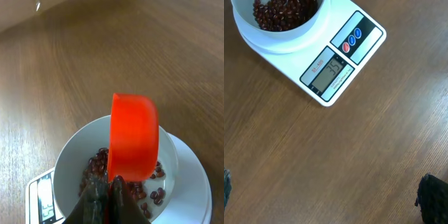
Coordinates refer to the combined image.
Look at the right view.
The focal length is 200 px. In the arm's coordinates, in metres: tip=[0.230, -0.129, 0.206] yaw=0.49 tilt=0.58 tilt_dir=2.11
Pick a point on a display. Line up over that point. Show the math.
Display: pixel (328, 74)
Spot straight below the gripper: (331, 151)
Gap right in the image ≈ -0.004 m
Gap up in the image ≈ 0.116 m
Image right, in the arm's axes = (cos(yaw), sin(yaw)) = (cos(0.49), sin(0.49)) = (0.882, 0.471)
Image up, in the arm's axes = (-sin(yaw), cos(yaw)) = (-0.471, 0.882)
Move = gap right × image right + gap up × image up = -0.004 × (0.882, 0.471) + 0.116 × (-0.471, 0.882) = (-0.058, 0.100) m
Goal = tip + move = (0.230, -0.129) + (-0.058, 0.100) = (0.172, -0.029) m
Length of the move = √((-0.058)² + 0.100²) = 0.116 m
Lined up to begin with (within 0.02 m)? 0.116 ≥ 0.02, so no
